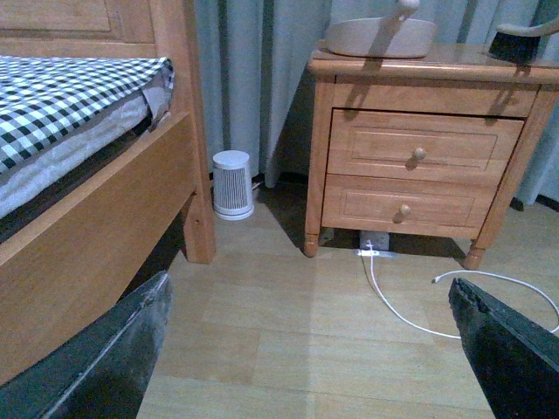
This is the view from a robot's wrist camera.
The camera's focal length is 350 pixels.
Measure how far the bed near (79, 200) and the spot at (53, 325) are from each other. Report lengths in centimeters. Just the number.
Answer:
12.6
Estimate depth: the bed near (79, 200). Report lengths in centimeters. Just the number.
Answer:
36.5
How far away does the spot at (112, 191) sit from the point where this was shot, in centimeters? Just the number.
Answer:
42.0
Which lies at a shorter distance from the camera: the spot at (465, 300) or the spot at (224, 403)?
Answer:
spot at (465, 300)
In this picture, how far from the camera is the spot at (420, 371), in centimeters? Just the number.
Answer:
66.5
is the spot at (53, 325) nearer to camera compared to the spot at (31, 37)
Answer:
yep
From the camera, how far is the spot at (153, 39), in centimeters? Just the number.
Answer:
62.7
